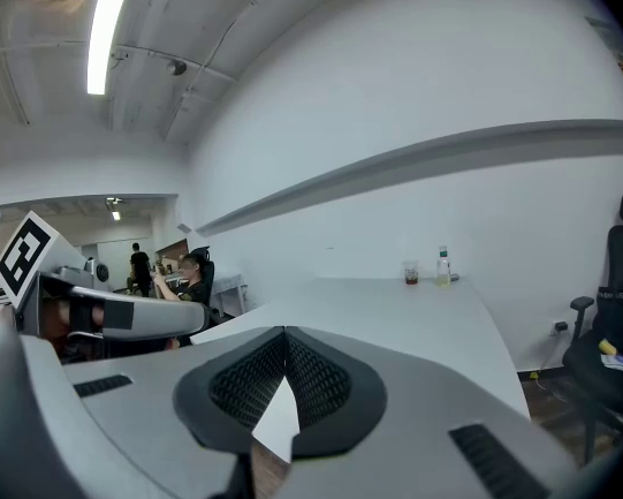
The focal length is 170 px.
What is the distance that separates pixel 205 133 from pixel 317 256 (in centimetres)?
231.5

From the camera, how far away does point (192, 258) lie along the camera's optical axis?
1.36 meters

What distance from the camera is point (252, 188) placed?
4.813 feet

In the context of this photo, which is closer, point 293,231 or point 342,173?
point 342,173

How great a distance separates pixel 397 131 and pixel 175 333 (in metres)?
1.12

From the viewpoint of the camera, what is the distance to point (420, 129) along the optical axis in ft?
2.37

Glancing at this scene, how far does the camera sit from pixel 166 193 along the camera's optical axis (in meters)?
2.07

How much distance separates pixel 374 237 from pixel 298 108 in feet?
3.52

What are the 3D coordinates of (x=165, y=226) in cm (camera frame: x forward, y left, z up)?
(384.6, 403.6, 62.4)

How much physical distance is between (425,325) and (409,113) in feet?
3.21

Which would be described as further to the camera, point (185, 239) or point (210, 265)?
point (185, 239)

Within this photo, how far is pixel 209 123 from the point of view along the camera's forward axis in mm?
1811

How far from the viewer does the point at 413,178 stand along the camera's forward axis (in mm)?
909

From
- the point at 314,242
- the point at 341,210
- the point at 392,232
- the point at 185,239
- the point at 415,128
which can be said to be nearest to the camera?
the point at 415,128

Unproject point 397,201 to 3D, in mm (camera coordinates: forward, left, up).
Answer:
(985, -516, 280)

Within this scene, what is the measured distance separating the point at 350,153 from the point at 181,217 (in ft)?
8.62

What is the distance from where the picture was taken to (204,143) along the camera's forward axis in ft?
6.29

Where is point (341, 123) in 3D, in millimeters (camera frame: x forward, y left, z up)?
(944, -205, 769)

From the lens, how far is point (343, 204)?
1.18m

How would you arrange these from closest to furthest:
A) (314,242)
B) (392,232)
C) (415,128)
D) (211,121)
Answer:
(415,128) → (392,232) → (314,242) → (211,121)

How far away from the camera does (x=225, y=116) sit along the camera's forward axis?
158.5 cm

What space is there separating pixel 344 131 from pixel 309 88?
19.76 inches

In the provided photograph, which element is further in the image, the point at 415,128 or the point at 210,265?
the point at 210,265
